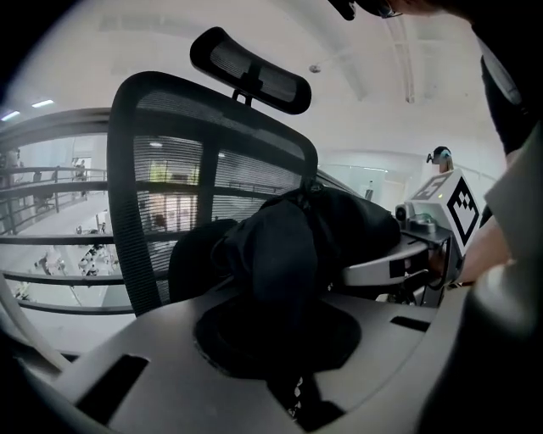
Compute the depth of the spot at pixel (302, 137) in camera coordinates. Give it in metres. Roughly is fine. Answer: Approx. 0.37 m
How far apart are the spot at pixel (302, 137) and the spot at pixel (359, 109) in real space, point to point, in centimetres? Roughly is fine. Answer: Approx. 365 cm
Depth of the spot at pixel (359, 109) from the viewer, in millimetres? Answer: Approx. 2230 mm
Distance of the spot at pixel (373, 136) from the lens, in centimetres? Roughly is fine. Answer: Approx. 219 cm
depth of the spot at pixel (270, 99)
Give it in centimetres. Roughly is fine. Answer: Approx. 30 cm
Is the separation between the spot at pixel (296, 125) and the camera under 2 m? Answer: Nope
